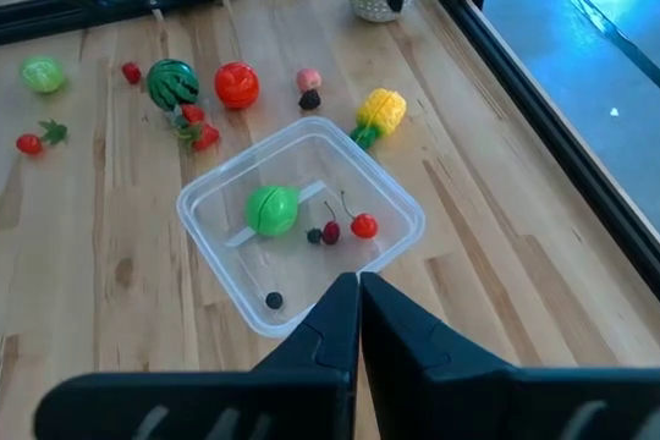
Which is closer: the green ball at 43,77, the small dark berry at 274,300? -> The small dark berry.
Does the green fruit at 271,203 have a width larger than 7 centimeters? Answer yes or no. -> No.
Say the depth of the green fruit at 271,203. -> 37.6 centimeters.
